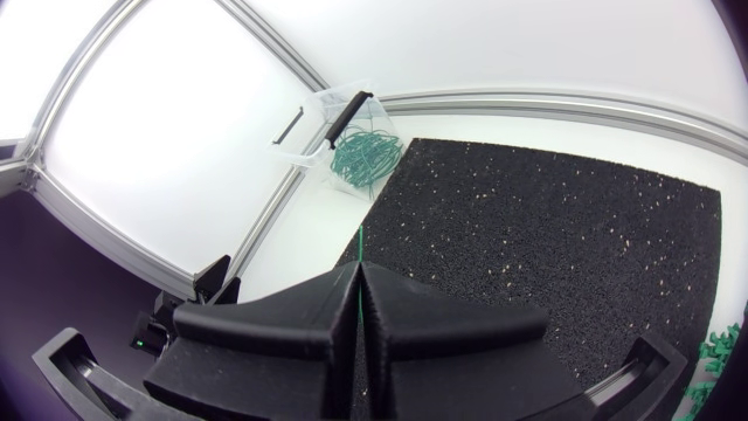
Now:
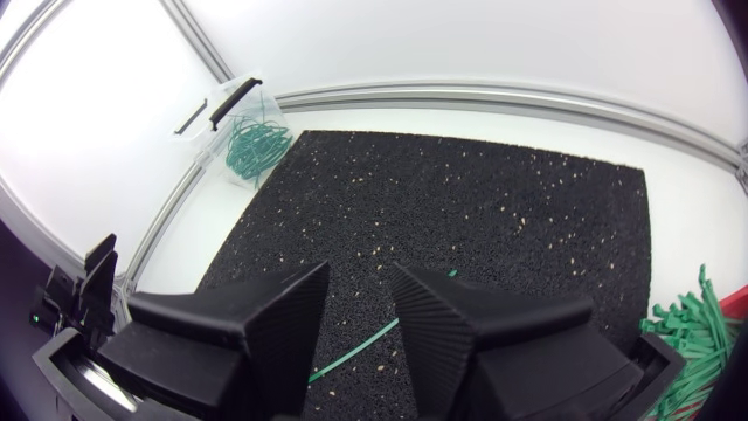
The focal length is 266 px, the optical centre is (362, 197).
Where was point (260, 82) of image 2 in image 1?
[370, 95]
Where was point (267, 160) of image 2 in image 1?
[379, 169]
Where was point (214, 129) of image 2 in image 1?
[332, 147]
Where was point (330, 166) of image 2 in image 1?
[450, 179]
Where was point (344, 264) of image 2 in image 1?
[476, 281]
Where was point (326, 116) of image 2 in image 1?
[433, 121]
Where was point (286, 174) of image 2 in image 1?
[404, 186]
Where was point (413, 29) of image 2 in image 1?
[519, 39]
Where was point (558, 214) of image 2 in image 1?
[654, 237]
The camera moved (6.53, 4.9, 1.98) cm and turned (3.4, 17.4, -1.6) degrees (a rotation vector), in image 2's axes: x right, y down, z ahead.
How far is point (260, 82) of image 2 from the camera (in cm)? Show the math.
Same point in image 1: (370, 95)
Lens distortion: too large to triangulate
Depth ≈ 39.8 cm
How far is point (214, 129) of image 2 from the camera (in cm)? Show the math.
Same point in image 1: (332, 147)
Lens distortion: too large to triangulate
Depth ≈ 35.4 cm
